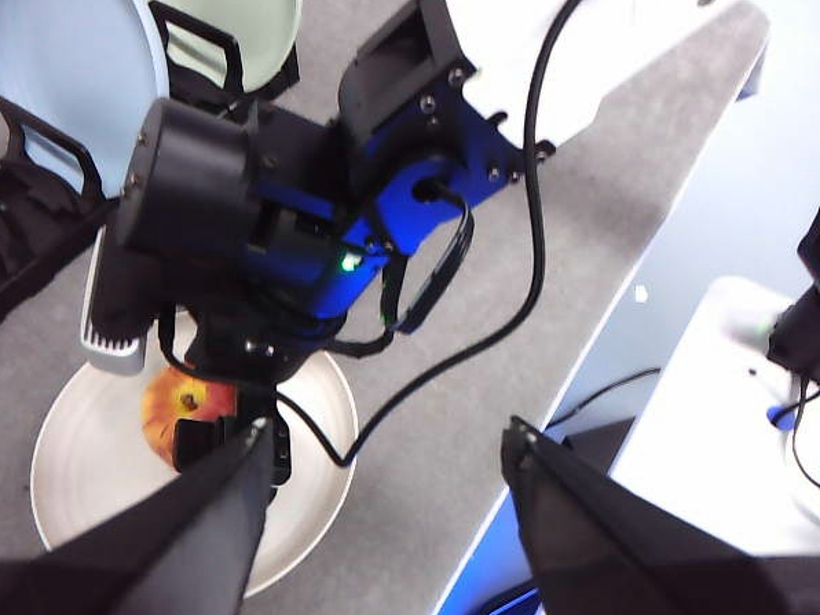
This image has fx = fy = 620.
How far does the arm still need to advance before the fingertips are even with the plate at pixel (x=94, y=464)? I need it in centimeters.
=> 23.3 centimeters.
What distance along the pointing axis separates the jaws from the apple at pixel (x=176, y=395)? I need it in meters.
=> 0.226 meters.
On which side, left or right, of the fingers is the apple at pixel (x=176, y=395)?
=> Left.
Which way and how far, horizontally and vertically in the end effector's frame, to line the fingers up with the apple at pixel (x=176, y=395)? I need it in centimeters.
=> Left: 13.0 centimeters / down: 10.9 centimeters.
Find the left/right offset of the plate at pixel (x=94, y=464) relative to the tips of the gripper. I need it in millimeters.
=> Left: 192 millimeters.
